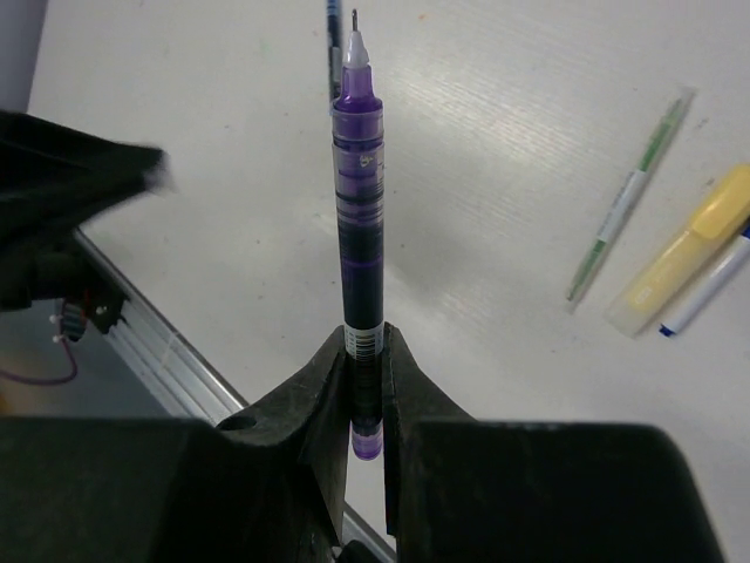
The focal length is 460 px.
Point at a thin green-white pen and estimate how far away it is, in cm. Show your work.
Pixel: (626, 199)
Edge pixels: (569, 301), (689, 88)
Apparent size = √((689 − 569)² + (301 − 88)²) = 244 px
Actual size ≈ 14.8 cm
Depth = focal length × actual size ÷ apparent size = 460 × 14.8 ÷ 244 = 27.9 cm
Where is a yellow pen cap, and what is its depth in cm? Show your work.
Pixel: (722, 211)
Edge pixels: (673, 238), (702, 263)
Apparent size = √((702 − 673)² + (263 − 238)²) = 38 px
Actual size ≈ 2.1 cm
Depth = focal length × actual size ÷ apparent size = 460 × 2.1 ÷ 38 = 25.4 cm
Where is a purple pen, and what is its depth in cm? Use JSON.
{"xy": [358, 110], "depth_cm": 8.1}
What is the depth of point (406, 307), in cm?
38.3
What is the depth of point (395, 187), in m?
0.381
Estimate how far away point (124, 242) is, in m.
0.587
